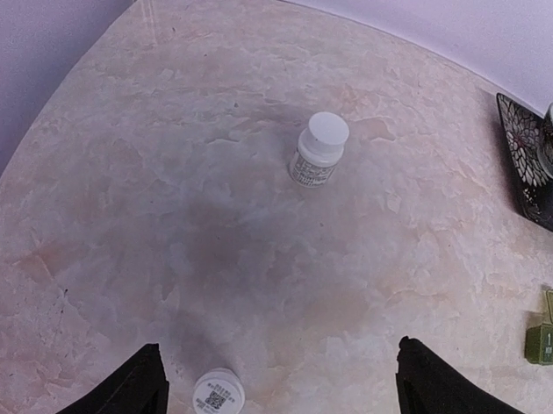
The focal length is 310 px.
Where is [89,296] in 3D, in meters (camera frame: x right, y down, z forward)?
(-0.133, 0.063, 0.188)

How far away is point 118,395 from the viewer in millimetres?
63

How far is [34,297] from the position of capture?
177 millimetres

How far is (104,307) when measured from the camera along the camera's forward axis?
187 millimetres

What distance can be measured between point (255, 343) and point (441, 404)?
5.91 inches

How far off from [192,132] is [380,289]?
0.20 m

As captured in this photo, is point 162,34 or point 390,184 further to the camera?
point 162,34

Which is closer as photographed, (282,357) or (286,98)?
(282,357)

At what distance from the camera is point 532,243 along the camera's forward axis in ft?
0.87

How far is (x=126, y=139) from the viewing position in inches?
9.50

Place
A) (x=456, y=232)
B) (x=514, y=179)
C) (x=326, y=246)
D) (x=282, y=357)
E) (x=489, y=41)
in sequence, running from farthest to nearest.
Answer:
1. (x=489, y=41)
2. (x=514, y=179)
3. (x=456, y=232)
4. (x=326, y=246)
5. (x=282, y=357)

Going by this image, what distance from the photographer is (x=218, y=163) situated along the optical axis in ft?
0.80

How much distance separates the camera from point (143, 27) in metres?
0.31

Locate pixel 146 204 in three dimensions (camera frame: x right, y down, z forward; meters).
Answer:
(-0.099, -0.002, 0.222)

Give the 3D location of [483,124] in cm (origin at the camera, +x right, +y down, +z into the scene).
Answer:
(26.4, -10.5, 32.6)

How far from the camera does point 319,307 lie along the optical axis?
0.21 meters

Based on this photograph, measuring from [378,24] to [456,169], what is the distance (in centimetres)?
26.1

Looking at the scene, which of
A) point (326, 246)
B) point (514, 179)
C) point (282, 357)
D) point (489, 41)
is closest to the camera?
point (282, 357)

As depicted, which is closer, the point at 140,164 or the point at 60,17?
the point at 140,164

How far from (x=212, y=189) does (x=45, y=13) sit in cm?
29.2

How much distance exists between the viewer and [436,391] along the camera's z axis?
64mm

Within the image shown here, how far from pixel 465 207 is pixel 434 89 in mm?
161

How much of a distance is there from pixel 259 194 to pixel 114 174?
12.0cm
